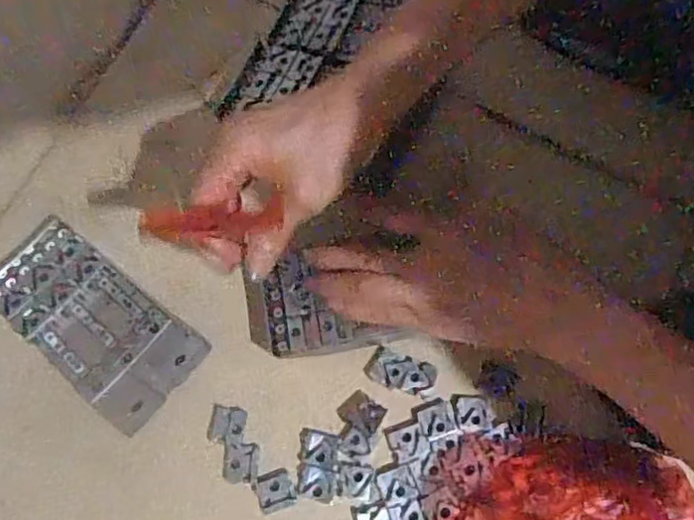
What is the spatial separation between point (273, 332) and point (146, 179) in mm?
171

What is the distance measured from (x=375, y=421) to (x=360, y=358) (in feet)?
0.154

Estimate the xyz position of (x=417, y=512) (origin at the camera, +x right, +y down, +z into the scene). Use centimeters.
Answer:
(5.0, 17.9, 45.4)

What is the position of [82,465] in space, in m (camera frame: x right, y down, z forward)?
(-0.186, 0.145, 0.436)

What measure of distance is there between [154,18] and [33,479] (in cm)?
38.6

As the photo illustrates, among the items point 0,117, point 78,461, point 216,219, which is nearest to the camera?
point 216,219

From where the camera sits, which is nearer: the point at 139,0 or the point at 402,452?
the point at 402,452

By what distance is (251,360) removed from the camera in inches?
18.75

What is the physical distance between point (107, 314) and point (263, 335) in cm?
11.7

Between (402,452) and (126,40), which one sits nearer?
(402,452)

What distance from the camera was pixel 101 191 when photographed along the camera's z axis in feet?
1.646

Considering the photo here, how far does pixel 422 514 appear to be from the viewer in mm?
454

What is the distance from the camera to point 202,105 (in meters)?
0.533

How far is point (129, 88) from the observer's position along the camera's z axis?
0.527 meters

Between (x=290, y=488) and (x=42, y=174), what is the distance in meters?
0.313

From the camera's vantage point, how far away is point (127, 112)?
52.2 cm

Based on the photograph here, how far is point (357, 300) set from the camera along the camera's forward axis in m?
0.427

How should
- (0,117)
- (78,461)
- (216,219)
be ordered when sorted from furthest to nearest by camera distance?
(0,117), (78,461), (216,219)

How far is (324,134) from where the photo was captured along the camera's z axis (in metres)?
0.354

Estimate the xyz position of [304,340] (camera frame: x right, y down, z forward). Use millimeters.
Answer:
(-31, 58, 449)

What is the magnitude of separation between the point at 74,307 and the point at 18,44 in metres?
0.266

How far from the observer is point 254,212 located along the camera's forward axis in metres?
0.353

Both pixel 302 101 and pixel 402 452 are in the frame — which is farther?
pixel 402 452
